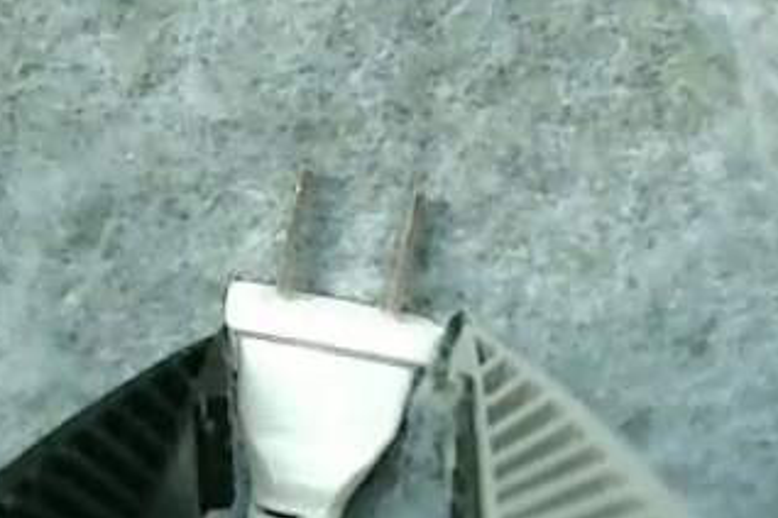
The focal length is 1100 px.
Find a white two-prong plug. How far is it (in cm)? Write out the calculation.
Location: (329, 419)
Edges: (235, 412), (404, 407)
Apparent size = √((404 − 235)² + (412 − 407)²) = 169 px
Actual size ≈ 1.9 cm
Distance = focal length × actual size / apparent size = 1100 × 1.9 / 169 = 12.4 cm
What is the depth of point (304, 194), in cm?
12.6
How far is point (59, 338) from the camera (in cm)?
12.8
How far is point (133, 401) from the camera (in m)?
0.11
